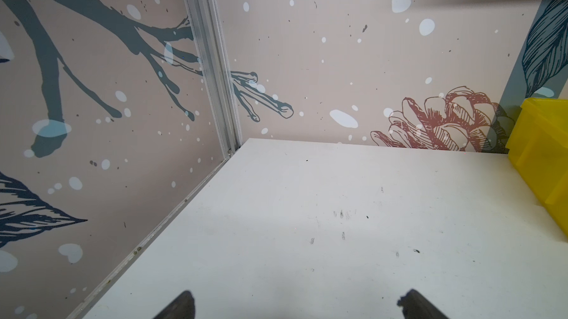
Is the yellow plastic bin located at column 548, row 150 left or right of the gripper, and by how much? right by 0.345 m
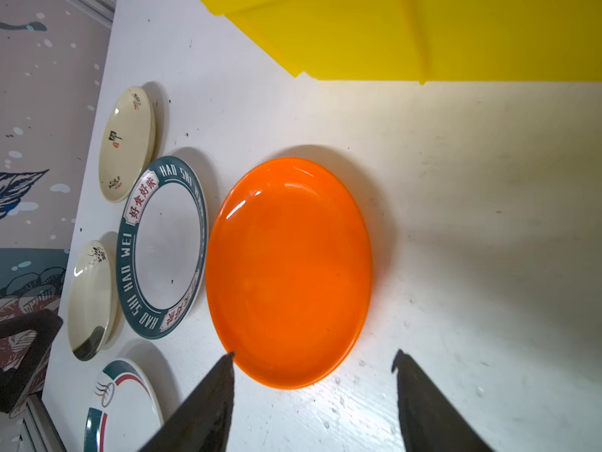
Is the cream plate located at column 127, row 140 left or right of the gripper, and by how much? left by 0.282 m
